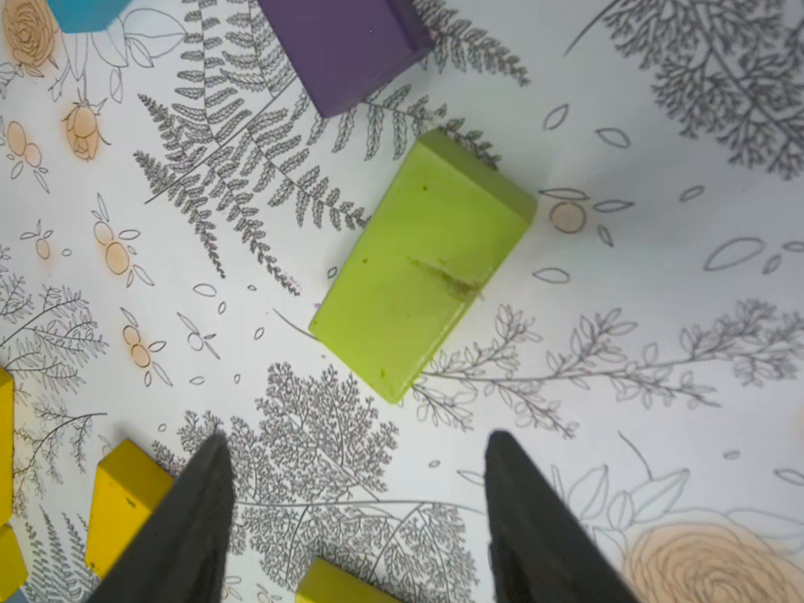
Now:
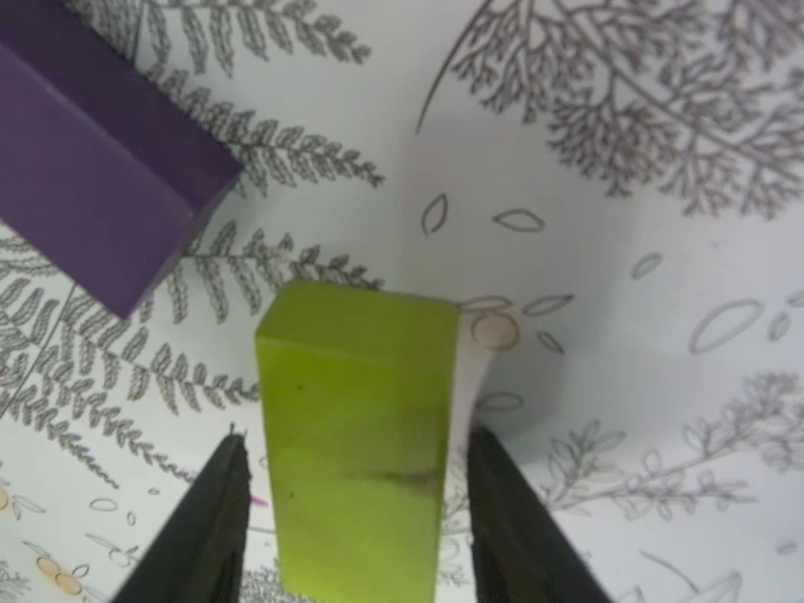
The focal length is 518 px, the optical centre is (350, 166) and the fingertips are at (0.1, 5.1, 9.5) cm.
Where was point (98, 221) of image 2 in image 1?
[341, 40]
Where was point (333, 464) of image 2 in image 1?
[410, 249]
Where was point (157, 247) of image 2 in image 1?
[374, 68]
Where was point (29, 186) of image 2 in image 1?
[304, 6]
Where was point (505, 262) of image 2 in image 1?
[594, 166]
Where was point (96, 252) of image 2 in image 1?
[329, 62]
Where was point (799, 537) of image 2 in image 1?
[743, 447]
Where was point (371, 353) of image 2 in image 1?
[484, 187]
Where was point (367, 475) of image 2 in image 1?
[428, 269]
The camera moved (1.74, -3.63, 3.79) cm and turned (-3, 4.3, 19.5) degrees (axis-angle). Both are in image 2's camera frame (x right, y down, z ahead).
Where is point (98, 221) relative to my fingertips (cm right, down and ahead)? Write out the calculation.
In image 1: (341, 40)
Lens distortion: small, but non-square pixels can throw off triangulation
Estimated depth ≈ 7.6 cm
Right of the camera = (x − centre x) × depth ÷ focal length = (98 − 350) × 7.6 ÷ 518 = -3.7 cm
Down from the camera = (y − centre y) × depth ÷ focal length = (221 − 166) × 7.6 ÷ 518 = 0.8 cm
Offset = (right, down, depth) − fingertips = (-3.7, 0.8, 7.6) − (0.1, 5.1, 9.5) = (-3.8, -4.3, -1.9) cm
Would the fingertips close on that exact spot? no
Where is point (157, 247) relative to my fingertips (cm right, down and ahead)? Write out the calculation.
In image 1: (374, 68)
Lens distortion: small
With the camera's turn undone = (374, 68) rotated by (3, -4.3, -19.5) degrees = (297, 44)
Parallax in y = 44 − 247 = -203 px
Pixels from centre = 44 − 166 = -122 px
Depth = (focal length × move down − pixels from centre × move ahead) ÷ parallax = (518 × (-3.63) − (-122) × 3.79) ÷ (-203) = (-1880.34 − (-462.38)) ÷ (-203) = -1417.96 ÷ (-203) = 7.0 cm
Right of the camera = (x − centre x) × depth ÷ focal length = (157 − 350) × 7.0 ÷ 518 = -2.6 cm
Down from the camera = (y − centre y) × depth ÷ focal length = (247 − 166) × 7.0 ÷ 518 = 1.1 cm
Offset = (right, down, depth) − fingertips = (-2.6, 1.1, 7.0) − (0.1, 5.1, 9.5) = (-2.7, -4.0, -2.5) cm
Would the fingertips close on that exact spot? no
